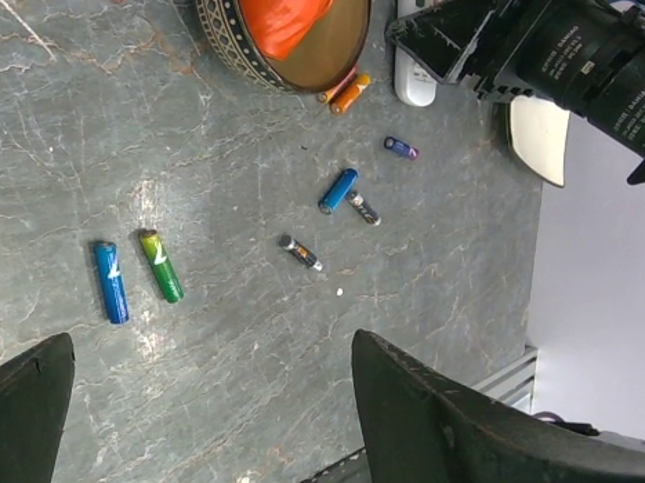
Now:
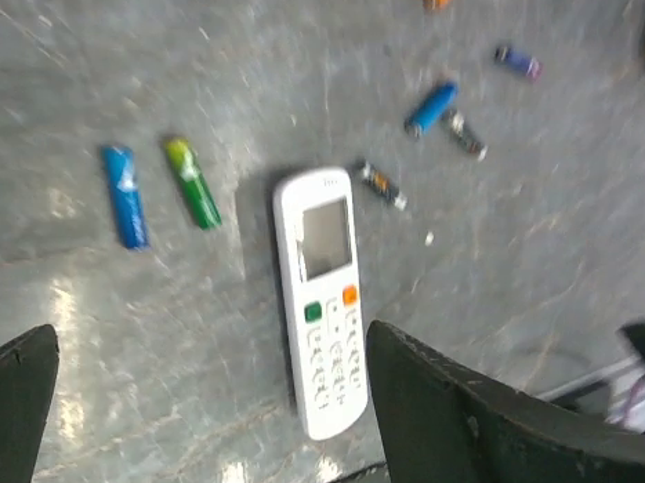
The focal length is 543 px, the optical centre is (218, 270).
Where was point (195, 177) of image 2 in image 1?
[163, 261]
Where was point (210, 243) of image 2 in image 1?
[174, 312]
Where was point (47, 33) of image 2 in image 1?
[51, 158]
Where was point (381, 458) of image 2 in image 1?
[310, 475]
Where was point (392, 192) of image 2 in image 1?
[311, 258]
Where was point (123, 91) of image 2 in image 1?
[107, 198]
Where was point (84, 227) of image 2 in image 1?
[78, 307]
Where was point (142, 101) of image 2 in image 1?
[122, 204]
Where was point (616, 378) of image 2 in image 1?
[488, 391]
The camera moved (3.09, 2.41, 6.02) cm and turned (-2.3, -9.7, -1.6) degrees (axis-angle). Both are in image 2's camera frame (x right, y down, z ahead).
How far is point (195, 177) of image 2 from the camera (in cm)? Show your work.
In image 1: (163, 261)
Lens distortion: small
Corrected for the turn = (163, 261) rotated by (2.3, 9.7, 1.6) degrees = (256, 239)
Parallax in y = 239 - 177 = 62 px
Pixels from centre = 239 - 270 = -31 px
Depth = (focal length * move down - pixels from centre * move ahead) / parallax = (543 * 2.41 - (-31) * 6.02) / 62 = (1308.63 - (-186.62)) / 62 = 1495.25 / 62 = 24.1 cm
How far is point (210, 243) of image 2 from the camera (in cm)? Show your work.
In image 1: (174, 312)
Lens distortion: small
Corrected for the turn = (174, 312) rotated by (2.3, 9.7, 1.6) degrees = (265, 290)
Parallax in x = 265 - 210 = 55 px
Pixels from centre = 265 - 218 = 47 px
Depth = (focal length * move right - pixels from centre * move ahead) / parallax = (543 * 3.09 - 47 * 6.02) / 55 = (1677.87 - 282.94) / 55 = 1394.93 / 55 = 25.4 cm
